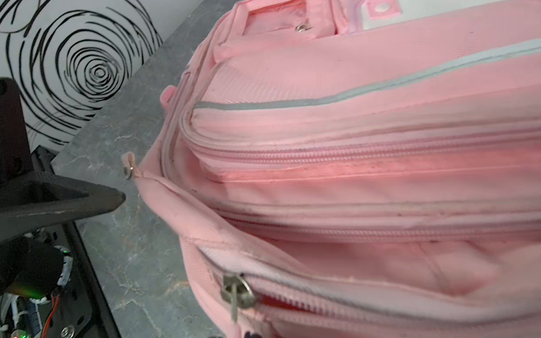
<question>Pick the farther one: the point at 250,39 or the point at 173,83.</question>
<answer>the point at 173,83</answer>
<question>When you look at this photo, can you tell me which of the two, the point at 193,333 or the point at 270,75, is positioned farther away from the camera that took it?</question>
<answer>the point at 193,333</answer>
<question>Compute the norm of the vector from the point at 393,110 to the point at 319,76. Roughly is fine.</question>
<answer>54 millimetres</answer>
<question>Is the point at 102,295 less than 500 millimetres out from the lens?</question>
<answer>yes</answer>
